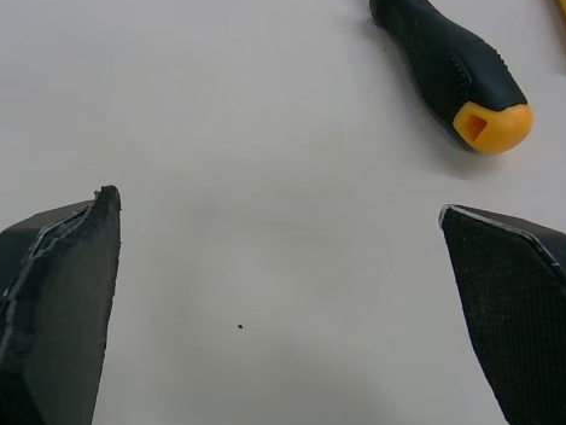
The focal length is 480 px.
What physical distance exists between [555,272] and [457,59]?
5.04 inches

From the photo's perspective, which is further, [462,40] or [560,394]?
[462,40]

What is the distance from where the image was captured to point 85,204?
8.4 centimetres

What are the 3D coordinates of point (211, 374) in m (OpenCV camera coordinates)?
(-0.018, 0.042, 0.118)

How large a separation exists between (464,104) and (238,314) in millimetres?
108

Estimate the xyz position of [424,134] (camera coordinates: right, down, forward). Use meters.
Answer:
(0.051, -0.028, 0.178)

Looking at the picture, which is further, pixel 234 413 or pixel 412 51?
pixel 412 51

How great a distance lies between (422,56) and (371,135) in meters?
0.040

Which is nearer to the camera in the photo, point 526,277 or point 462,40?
point 526,277

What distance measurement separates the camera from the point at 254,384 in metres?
0.118

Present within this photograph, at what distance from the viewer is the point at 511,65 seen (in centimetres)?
19.7

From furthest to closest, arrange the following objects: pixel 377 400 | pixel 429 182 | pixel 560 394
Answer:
pixel 429 182 → pixel 377 400 → pixel 560 394

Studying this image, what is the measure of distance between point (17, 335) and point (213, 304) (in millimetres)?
78

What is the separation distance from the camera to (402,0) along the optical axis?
0.202 meters

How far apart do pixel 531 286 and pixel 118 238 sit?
75mm

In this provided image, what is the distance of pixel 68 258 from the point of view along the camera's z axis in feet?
0.214

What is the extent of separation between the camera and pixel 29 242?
6.5 cm

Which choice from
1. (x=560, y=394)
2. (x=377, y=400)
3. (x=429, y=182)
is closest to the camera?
(x=560, y=394)

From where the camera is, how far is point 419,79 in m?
0.189

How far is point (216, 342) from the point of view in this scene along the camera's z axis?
0.406 ft

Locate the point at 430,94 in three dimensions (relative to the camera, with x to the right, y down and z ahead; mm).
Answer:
(55, -44, 183)

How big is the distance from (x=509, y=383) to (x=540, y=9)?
0.643 feet

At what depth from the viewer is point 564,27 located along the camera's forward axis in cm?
21.0
